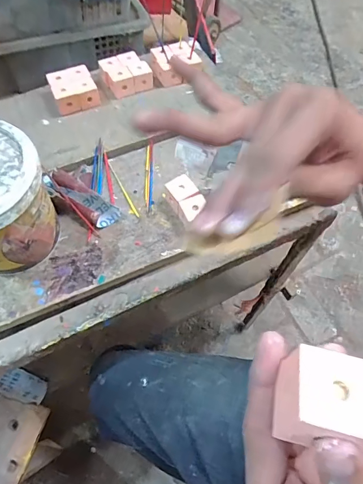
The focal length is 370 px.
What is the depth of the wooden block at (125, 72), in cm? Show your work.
Edge pixels: (103, 81), (150, 67)
Actual size ≈ 7.6 cm
Size in pixels = √((150 − 103)² + (81 − 67)²) = 49 px
Distance from the camera = focal length × actual size / size in pixels = 370 × 7.6 / 49 = 57.4 cm
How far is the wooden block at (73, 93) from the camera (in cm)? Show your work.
Edge pixels: (53, 97), (95, 84)
Actual size ≈ 6.6 cm
Size in pixels = √((95 − 53)² + (97 − 84)²) = 44 px
Distance from the camera = focal length × actual size / size in pixels = 370 × 6.6 / 44 = 55.5 cm
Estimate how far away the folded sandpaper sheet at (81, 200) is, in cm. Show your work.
Edge pixels: (45, 174), (115, 223)
Actual size ≈ 10.6 cm
Size in pixels = √((115 − 45)² + (223 − 174)²) = 85 px
Distance from the camera = focal length × actual size / size in pixels = 370 × 10.6 / 85 = 46.1 cm
